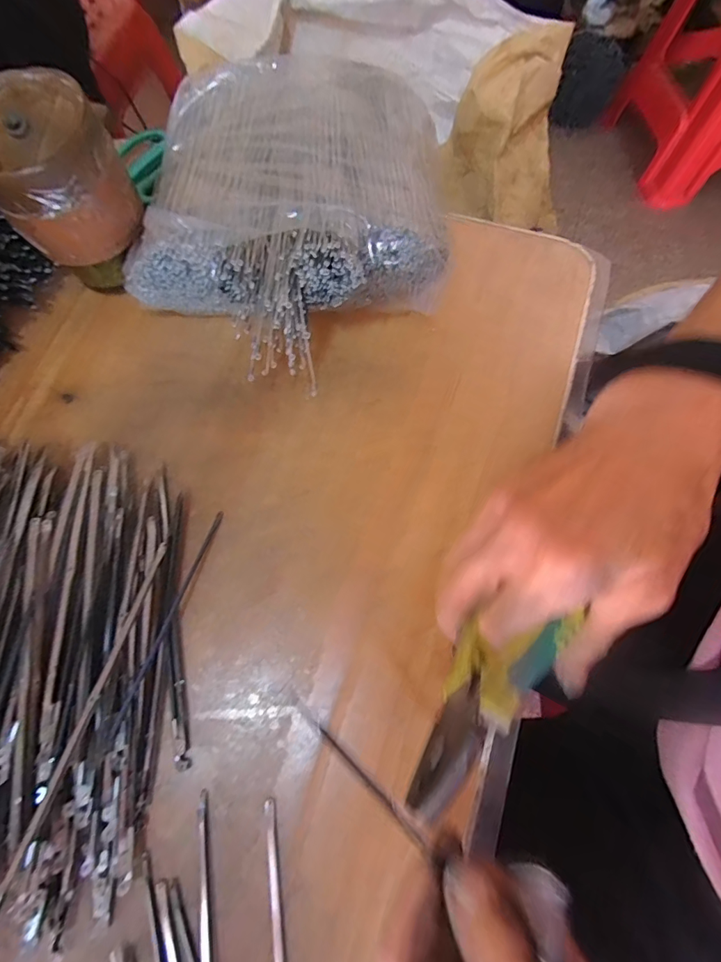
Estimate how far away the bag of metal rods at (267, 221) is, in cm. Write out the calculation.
Opposite edges: (311, 57), (311, 390)
True size ≈ 24.9 cm
Size in pixels = 390 - 57 = 333 px
Focal length ≈ 420 px
Depth = focal length × true size / size in pixels = 420 × 24.9 / 333 = 31.4 cm
